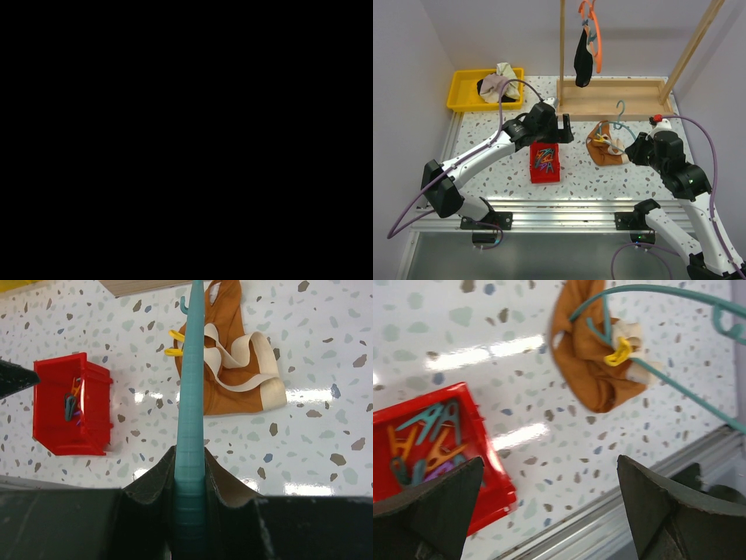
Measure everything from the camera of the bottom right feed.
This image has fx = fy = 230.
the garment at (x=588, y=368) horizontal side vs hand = right
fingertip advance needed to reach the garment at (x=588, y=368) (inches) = 9
